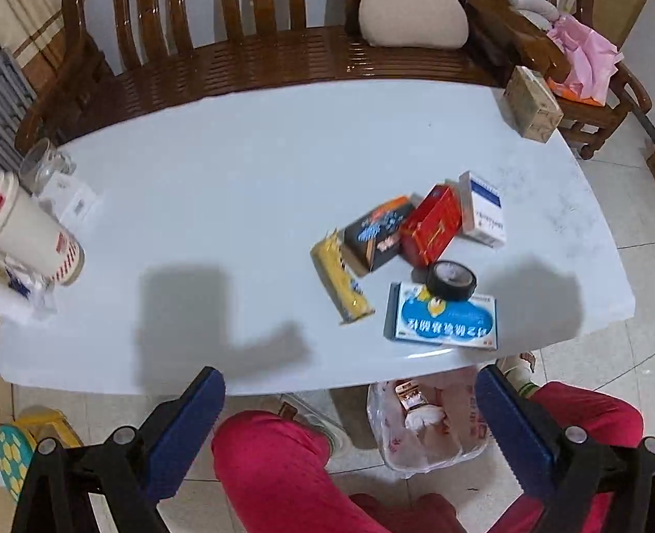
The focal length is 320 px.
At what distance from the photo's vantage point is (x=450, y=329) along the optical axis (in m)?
0.296

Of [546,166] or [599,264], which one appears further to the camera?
[546,166]

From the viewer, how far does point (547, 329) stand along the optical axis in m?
0.313

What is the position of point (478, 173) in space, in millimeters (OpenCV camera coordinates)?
(212, -134, 401)

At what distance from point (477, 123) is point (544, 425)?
508 mm

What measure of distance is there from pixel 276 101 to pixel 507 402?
1.699 ft

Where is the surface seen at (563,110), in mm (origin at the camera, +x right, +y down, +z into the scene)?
(836, -581, 809)

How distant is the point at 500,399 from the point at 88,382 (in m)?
0.438

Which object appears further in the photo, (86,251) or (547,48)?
(547,48)

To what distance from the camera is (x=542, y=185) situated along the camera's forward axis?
0.393 meters

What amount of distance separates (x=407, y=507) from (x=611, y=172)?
172.9 cm

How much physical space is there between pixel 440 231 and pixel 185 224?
311mm

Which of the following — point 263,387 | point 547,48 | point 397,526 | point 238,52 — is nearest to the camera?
point 263,387

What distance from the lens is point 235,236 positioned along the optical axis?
37.0 centimetres

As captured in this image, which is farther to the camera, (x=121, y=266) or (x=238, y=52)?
(x=238, y=52)

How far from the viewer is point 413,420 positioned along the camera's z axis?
69.2 centimetres

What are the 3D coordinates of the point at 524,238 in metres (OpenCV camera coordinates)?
(0.259, -0.040, 0.359)

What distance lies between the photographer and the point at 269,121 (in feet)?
1.469

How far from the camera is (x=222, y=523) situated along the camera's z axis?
0.629m

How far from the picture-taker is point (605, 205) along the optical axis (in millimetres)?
993

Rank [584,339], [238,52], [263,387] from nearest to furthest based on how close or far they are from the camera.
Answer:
[263,387] < [584,339] < [238,52]

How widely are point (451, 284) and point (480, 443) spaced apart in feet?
1.448

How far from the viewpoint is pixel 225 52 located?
3.111ft
